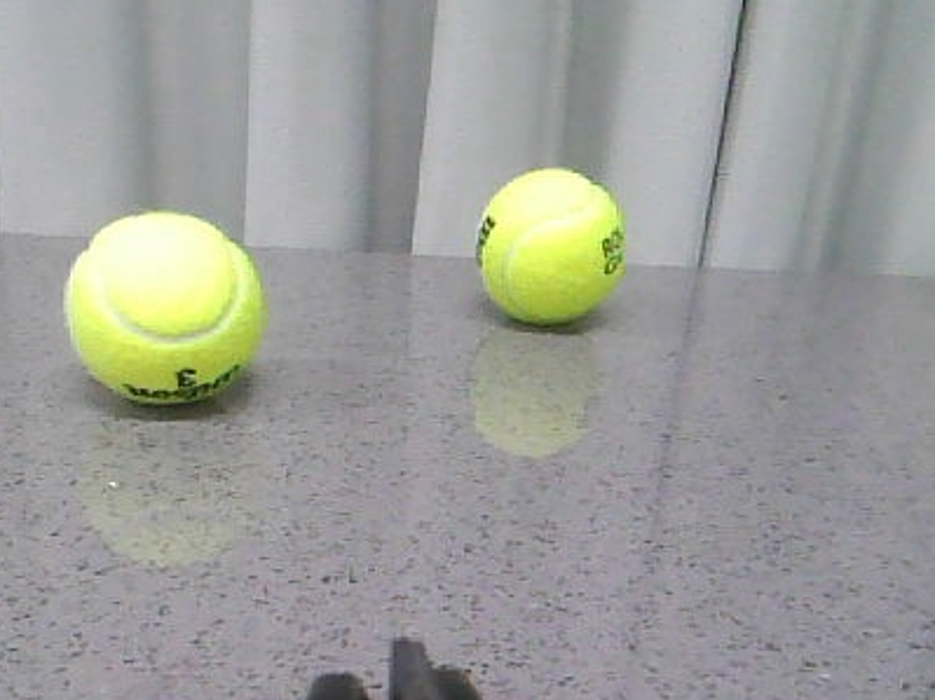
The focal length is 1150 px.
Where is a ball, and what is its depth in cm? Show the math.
Location: (165, 314)
Edges: (66, 307), (263, 307)
Size in pixels = 263 - 66 = 197 px
True size ~ 6.6 cm
Distance from the camera = focal length * true size / size in pixels = 1150 * 6.6 / 197 = 38.5 cm
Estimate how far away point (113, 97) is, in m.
0.616
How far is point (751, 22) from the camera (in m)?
0.596
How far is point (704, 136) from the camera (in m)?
0.618
